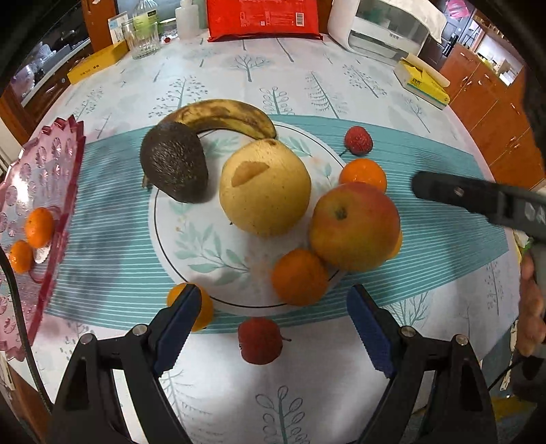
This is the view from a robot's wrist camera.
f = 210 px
Could you estimate how much farther the spotted banana at x=222, y=114 is from the camera than the tangerine at x=300, y=277, in inches? Roughly 2.2 inches
Estimate how far from the lens the red lychee at x=260, y=340 is. [inches] Roughly 4.6 inches
Would you say the red-yellow apple at x=355, y=225 sits under 8 inches away from the camera? Yes or no? Yes
What distance is the spot at x=409, y=253 from the camera at, in inches? Roughly 7.2 inches
The dark avocado at x=174, y=162 and the white leaf-pattern plate at x=191, y=246: which is further from the camera? The white leaf-pattern plate
How far is the spotted banana at x=222, y=114 located from the tangerine at x=300, y=277, in inches? Roughly 6.9 inches
